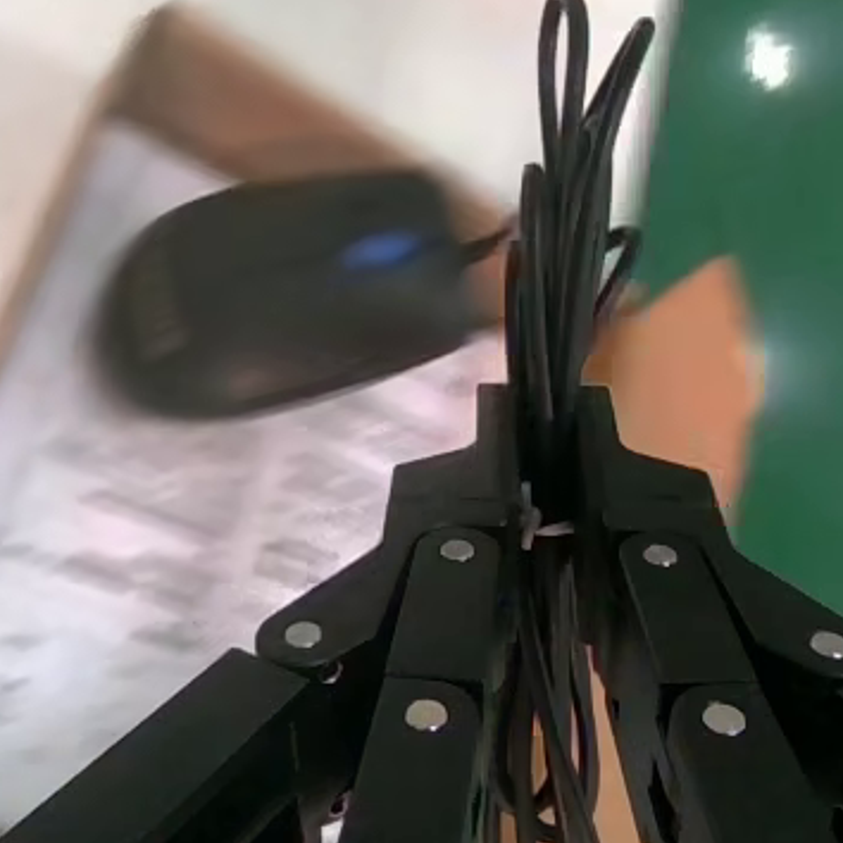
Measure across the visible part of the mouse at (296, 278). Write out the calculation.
True size ~ 6.0 cm
Endpoints: (269, 182), (329, 393)
Size in pixels = sqrt((329 - 269)**2 + (393 - 182)**2) = 219 px
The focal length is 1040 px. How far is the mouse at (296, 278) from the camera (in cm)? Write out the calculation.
Depth = focal length * true size / size in pixels = 1040 * 6.0 / 219 = 28.5 cm
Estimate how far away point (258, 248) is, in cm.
27.7
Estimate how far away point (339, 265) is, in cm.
28.1
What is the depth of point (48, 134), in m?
0.297
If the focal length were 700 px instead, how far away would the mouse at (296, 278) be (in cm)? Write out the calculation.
Depth = focal length * true size / size in pixels = 700 * 6.0 / 219 = 19.2 cm
